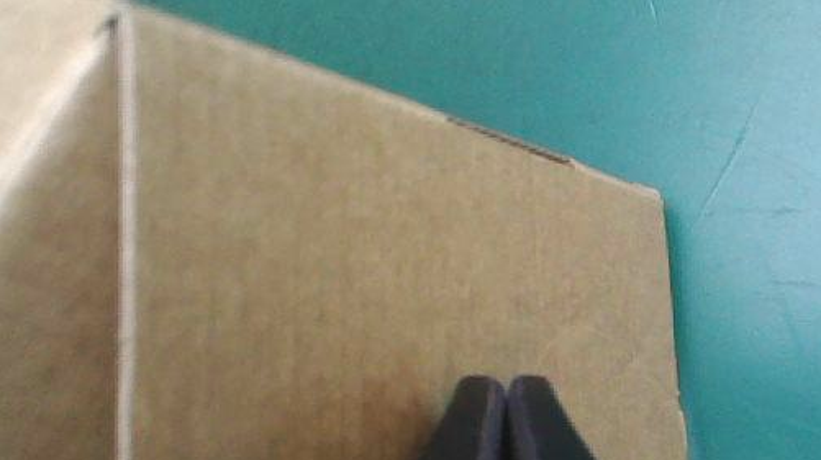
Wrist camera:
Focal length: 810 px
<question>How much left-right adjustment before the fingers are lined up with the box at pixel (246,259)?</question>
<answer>left by 0.030m</answer>
